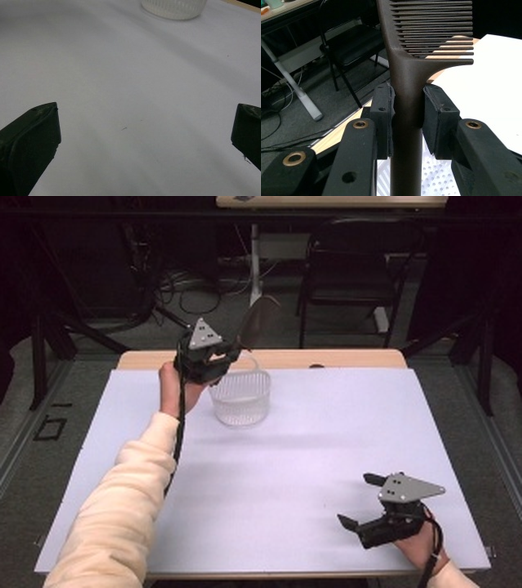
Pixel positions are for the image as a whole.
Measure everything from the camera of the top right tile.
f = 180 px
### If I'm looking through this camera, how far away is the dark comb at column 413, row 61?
9.7 cm

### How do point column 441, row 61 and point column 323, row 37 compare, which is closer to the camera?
point column 441, row 61

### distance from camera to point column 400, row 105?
10.0 cm

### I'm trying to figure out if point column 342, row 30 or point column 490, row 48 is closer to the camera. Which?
point column 490, row 48

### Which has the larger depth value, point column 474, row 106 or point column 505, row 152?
point column 474, row 106

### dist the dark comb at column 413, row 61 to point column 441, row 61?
1.5 cm

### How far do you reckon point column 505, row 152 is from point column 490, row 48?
47.3 cm

